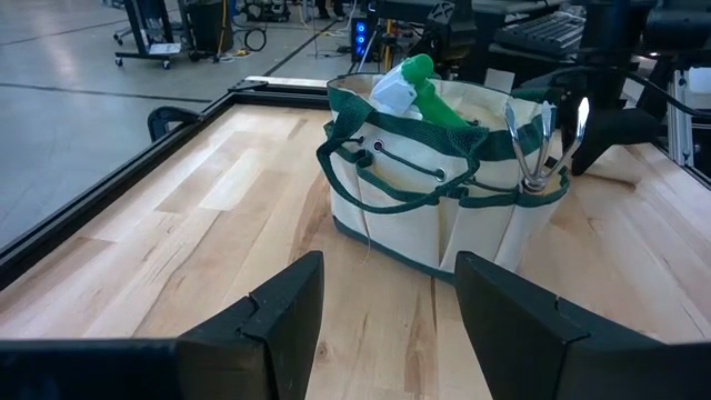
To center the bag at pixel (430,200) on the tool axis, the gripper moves 1.7 in to the right and 1.4 in down.
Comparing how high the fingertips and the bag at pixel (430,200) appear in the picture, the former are lower.
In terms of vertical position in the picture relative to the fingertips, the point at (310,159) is further up.
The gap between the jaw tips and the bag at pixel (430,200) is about 6.5 in.
